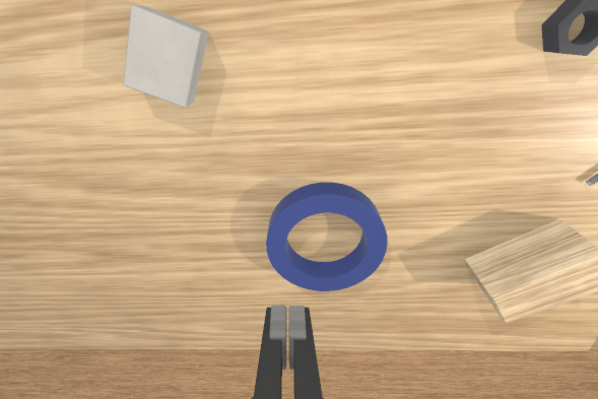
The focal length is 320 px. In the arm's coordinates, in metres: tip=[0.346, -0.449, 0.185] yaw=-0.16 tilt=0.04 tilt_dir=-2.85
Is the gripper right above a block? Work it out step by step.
Block: pixel (163, 56)
Going straight down, the gripper lands at: (293, 160)
Error right in the image ≈ -0.091 m
Error up in the image ≈ 0.088 m
Image right, in the arm's axes = (cos(yaw), sin(yaw)) = (cos(-0.16), sin(-0.16)) = (0.987, -0.159)
Image up, in the arm's axes = (-sin(yaw), cos(yaw)) = (0.159, 0.987)
Move = error right × image right + error up × image up = -0.091 × (0.987, -0.159) + 0.088 × (0.159, 0.987) = (-0.076, 0.101) m
Goal = tip + move = (0.346, -0.449) + (-0.076, 0.101) = (0.270, -0.348) m
Length of the move = √((-0.076)² + 0.101²) = 0.126 m
Lined up (within 0.02 m)? 0.126 ≥ 0.02, so no
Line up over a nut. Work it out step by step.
Nut: pixel (562, 21)
Going straight down, the gripper lands at: (293, 160)
Error right in the image ≈ 0.176 m
Error up in the image ≈ 0.104 m
Image right, in the arm's axes = (cos(yaw), sin(yaw)) = (cos(-0.16), sin(-0.16)) = (0.987, -0.159)
Image up, in the arm's axes = (-sin(yaw), cos(yaw)) = (0.159, 0.987)
Move = error right × image right + error up × image up = 0.176 × (0.987, -0.159) + 0.104 × (0.159, 0.987) = (0.190, 0.075) m
Goal = tip + move = (0.346, -0.449) + (0.190, 0.075) = (0.536, -0.374) m
Length of the move = √(0.190² + 0.075²) = 0.204 m
Lined up to begin with (within 0.02 m)? 0.204 ≥ 0.02, so no
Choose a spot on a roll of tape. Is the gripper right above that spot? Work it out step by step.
Roll of tape: pixel (336, 269)
Going straight down, the gripper lands at: (293, 160)
Error right in the image ≈ 0.044 m
Error up in the image ≈ -0.112 m
Image right, in the arm's axes = (cos(yaw), sin(yaw)) = (cos(-0.16), sin(-0.16)) = (0.987, -0.159)
Image up, in the arm's axes = (-sin(yaw), cos(yaw)) = (0.159, 0.987)
Move = error right × image right + error up × image up = 0.044 × (0.987, -0.159) + (-0.112) × (0.159, 0.987) = (0.026, -0.118) m
Goal = tip + move = (0.346, -0.449) + (0.026, -0.118) = (0.372, -0.567) m
Length of the move = √(0.026² + (-0.118)²) = 0.121 m
Lined up (within 0.02 m)? 0.121 ≥ 0.02, so no
